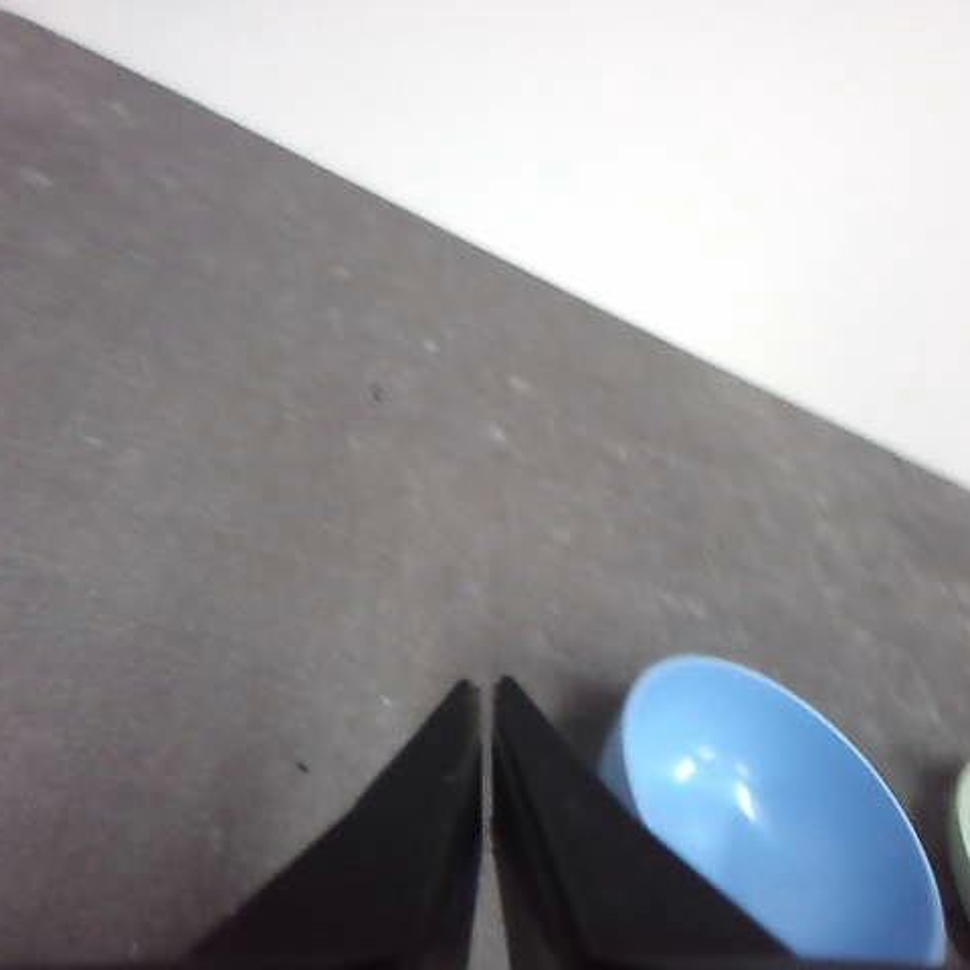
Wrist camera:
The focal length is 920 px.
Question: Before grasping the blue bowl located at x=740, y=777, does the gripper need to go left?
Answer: no

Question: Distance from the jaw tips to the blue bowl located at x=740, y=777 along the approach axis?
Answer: around 212 mm

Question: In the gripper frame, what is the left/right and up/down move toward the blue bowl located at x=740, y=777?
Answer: right 104 mm, then down 177 mm

